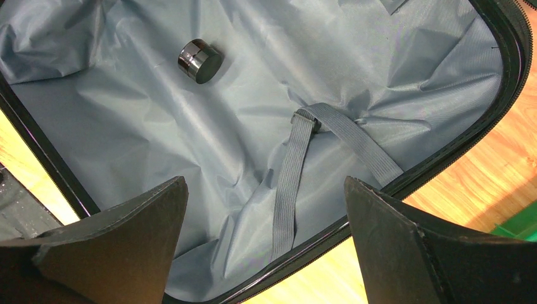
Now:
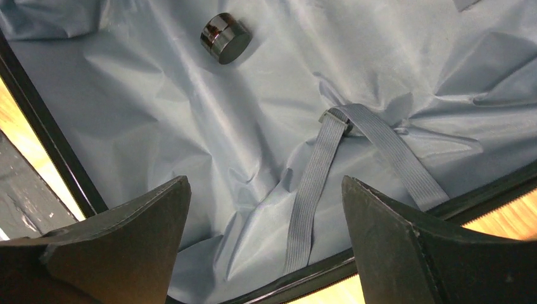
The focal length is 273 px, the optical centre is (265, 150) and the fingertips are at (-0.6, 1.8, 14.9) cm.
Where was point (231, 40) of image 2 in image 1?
[205, 61]
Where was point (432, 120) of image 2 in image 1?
[387, 109]
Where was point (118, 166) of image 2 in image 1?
[115, 185]
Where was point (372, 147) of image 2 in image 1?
[338, 139]
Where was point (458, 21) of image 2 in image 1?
[392, 22]
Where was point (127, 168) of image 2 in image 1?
[124, 186]
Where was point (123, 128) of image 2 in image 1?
[117, 150]
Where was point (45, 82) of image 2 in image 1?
[45, 117]
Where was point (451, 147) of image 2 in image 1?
[404, 129]
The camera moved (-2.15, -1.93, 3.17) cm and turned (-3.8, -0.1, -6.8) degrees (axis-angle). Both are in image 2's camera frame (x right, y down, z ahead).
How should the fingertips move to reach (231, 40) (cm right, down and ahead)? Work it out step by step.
Same point in image 1: (205, 61)
Lens distortion: small
Without the rotation = (205, 61) rotated by (3.8, 0.1, 6.8) degrees = (216, 34)
Parallax in x = 216 − 231 = -15 px
Pixels from centre = 216 − 265 = -49 px
Depth = (focal length × move right − pixels from centre × move ahead) / parallax = (273 × (-2.15) − (-49) × 3.17) / (-15) = (-586.95 − (-155.33)) / (-15) = -431.62 / (-15) = 28.8 cm
Right of the camera = (x − centre x) × depth / focal length = (231 − 265) × 28.8 / 273 = -3.6 cm
Down from the camera = (y − centre y) × depth / focal length = (40 − 150) × 28.8 / 273 = -11.6 cm
Offset = (right, down, depth) − fingertips = (-3.6, -11.6, 28.8) − (-0.6, 1.8, 14.9) = (-3.0, -13.4, 13.9) cm
Between the fingers? no
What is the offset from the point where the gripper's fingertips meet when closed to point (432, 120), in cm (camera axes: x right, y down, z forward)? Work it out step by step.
Same point in image 1: (387, 109)
Lens distortion: small
Without the rotation = (387, 109) rotated by (3.8, 0.1, 6.8) degrees = (394, 105)
Parallax in x = 394 − 432 = -38 px
Pixels from centre = 394 − 265 = 129 px
Depth = (focal length × move right − pixels from centre × move ahead) / parallax = (273 × (-2.15) − 129 × 3.17) / (-38) = (-586.95 − 408.93) / (-38) = -995.88 / (-38) = 26.2 cm
Right of the camera ≈ 16.2 cm
Down from the camera ≈ -2.9 cm
Offset = (right, down, depth) − fingertips = (16.2, -2.9, 26.2) − (-0.6, 1.8, 14.9) = (16.8, -4.7, 11.3) cm
Between the fingers? no
